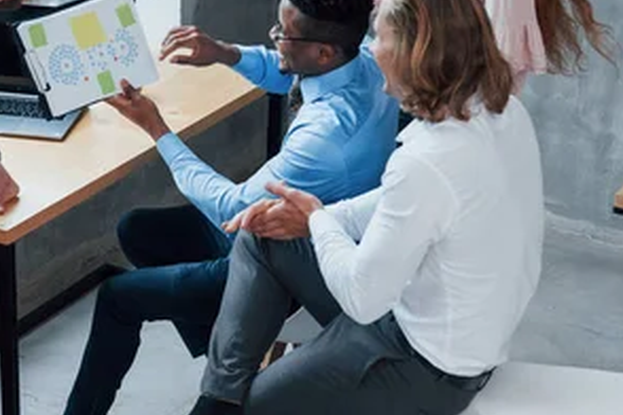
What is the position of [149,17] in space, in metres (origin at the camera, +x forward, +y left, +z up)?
(4.05, 0.45, 0.53)

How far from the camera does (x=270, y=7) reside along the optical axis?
4.46 meters

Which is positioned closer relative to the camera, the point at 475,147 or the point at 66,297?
the point at 475,147

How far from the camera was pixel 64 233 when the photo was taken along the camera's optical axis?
3816 mm

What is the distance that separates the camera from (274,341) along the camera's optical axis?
2.77m

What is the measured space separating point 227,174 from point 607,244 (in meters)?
1.19

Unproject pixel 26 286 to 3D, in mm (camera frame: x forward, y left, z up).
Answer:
(3720, 730, -203)

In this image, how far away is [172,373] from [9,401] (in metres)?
0.72

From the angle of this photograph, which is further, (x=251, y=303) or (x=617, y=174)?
(x=617, y=174)

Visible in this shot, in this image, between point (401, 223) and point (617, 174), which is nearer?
point (401, 223)

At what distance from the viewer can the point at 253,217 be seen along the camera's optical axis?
2.51m

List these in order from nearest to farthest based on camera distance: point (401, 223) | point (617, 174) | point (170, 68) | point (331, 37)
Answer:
point (401, 223) → point (331, 37) → point (170, 68) → point (617, 174)

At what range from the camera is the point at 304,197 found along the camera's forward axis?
2.50m

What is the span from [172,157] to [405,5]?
2.20ft

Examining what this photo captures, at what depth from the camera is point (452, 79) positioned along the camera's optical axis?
2.26 meters

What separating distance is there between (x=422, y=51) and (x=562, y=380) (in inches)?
25.1

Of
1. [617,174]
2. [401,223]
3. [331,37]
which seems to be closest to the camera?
[401,223]

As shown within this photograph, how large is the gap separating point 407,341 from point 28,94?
1128 mm

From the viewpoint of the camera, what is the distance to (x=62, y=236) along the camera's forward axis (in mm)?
3810

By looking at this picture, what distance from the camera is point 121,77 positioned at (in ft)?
9.53

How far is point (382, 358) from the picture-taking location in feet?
7.88

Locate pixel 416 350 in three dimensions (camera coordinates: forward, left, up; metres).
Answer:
(2.38, -0.17, -0.24)

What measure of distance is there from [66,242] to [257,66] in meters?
0.93
